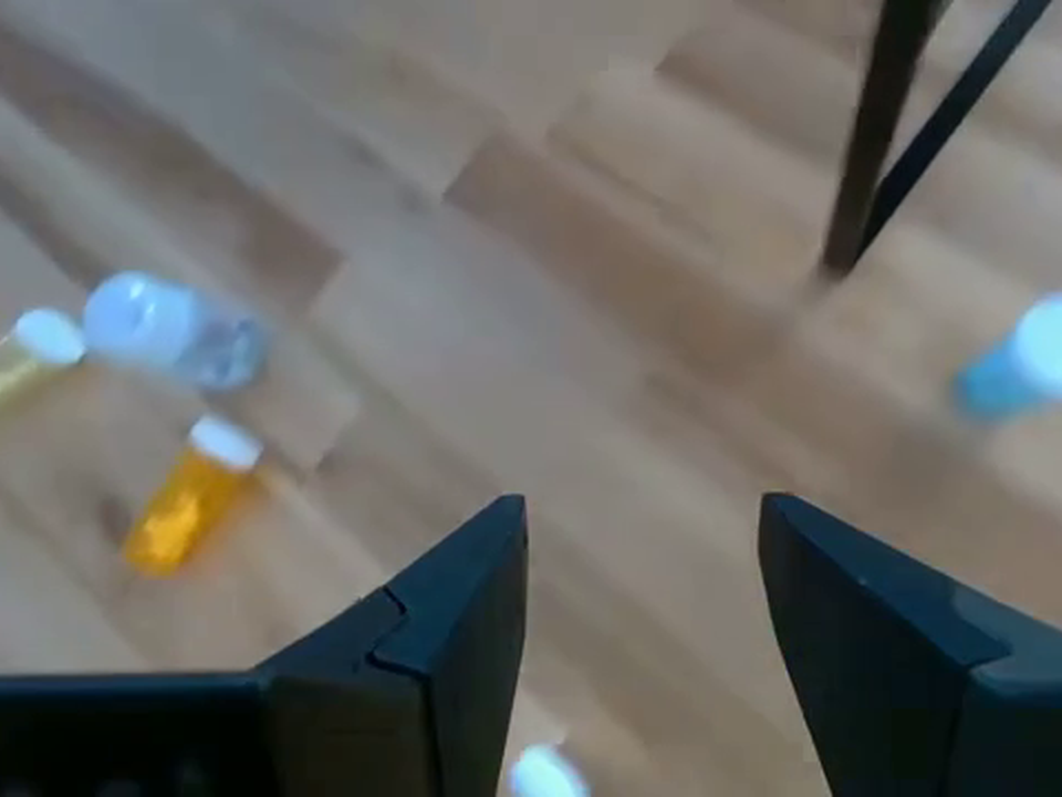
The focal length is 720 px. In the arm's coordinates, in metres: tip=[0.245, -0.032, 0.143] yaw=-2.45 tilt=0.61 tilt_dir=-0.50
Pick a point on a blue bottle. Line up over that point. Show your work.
Blue bottle: at (1038, 357)
Where the gripper would land: (727, 533)
Error right in the image ≈ 0.087 m
Error up in the image ≈ 0.044 m
Image right, in the arm's axes = (cos(yaw), sin(yaw)) = (cos(-2.45), sin(-2.45)) = (-0.770, -0.638)
Image up, in the arm's axes = (-sin(yaw), cos(yaw)) = (0.638, -0.770)
Move = error right · image right + error up · image up = 0.087 · (-0.770, -0.638) + 0.044 · (0.638, -0.770) = (-0.039, -0.089) m
New position = tip + move = (0.245, -0.032) + (-0.039, -0.089) = (0.206, -0.121) m
Length of the move = √((-0.039)² + (-0.089)²) = 0.097 m
Lined up already (within 0.02 m)? 0.097 ≥ 0.02, so no
